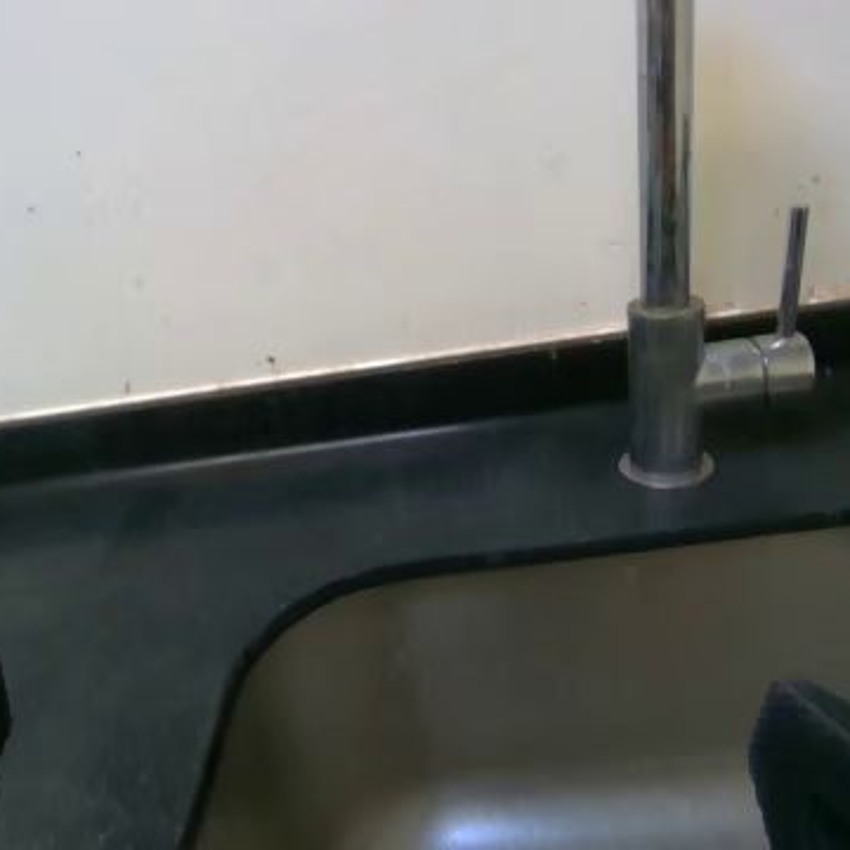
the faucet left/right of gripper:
right
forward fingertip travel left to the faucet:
28.8 cm
